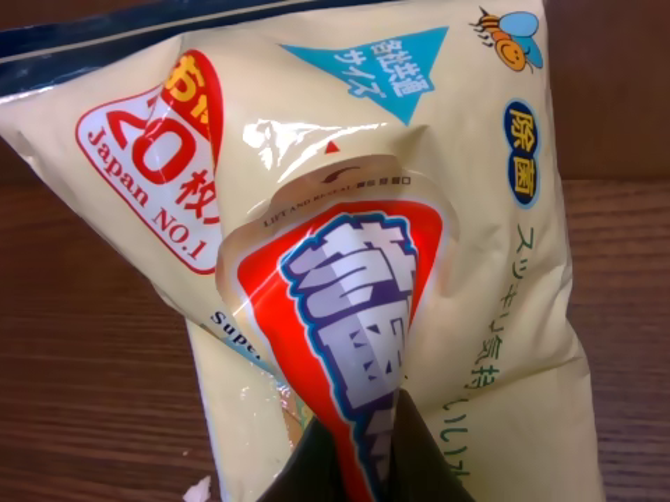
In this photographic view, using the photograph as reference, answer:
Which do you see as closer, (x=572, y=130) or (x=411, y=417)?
(x=411, y=417)

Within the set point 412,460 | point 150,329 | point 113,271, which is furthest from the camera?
point 113,271

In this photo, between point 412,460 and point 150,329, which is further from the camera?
point 150,329

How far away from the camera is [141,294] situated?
267mm

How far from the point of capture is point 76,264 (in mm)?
292

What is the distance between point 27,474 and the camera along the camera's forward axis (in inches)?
8.91

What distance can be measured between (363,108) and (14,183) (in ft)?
1.180

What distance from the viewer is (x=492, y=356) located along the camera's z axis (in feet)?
0.326

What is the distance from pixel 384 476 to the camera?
6.8cm

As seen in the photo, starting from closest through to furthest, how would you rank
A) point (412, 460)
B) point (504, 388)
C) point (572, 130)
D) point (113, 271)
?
point (412, 460) < point (504, 388) < point (572, 130) < point (113, 271)

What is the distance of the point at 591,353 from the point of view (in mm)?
191

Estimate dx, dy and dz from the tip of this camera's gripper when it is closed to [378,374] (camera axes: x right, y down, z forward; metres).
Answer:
(0.000, -0.016, -0.027)

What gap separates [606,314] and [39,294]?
31.5 cm

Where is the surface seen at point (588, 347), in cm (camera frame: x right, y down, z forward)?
(11.2, 4.3, 19.2)

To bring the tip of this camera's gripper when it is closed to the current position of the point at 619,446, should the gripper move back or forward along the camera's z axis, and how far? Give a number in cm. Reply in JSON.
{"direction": "forward", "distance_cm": 7.6}

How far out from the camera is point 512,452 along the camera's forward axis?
100 mm

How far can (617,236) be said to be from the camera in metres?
0.216

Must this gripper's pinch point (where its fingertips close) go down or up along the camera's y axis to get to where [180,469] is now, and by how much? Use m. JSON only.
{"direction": "down", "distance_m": 0.064}

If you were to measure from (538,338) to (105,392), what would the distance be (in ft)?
0.722

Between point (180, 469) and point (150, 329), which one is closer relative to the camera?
point (180, 469)

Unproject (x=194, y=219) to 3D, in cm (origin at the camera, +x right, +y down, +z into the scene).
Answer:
(-2.5, -0.6, 8.4)

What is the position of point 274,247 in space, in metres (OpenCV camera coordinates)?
(-0.009, -0.001, 0.073)

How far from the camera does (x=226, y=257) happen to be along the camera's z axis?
0.074 m

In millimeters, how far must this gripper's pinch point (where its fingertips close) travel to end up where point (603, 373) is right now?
143

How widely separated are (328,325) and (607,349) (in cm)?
17.5

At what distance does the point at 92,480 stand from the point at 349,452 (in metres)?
0.203
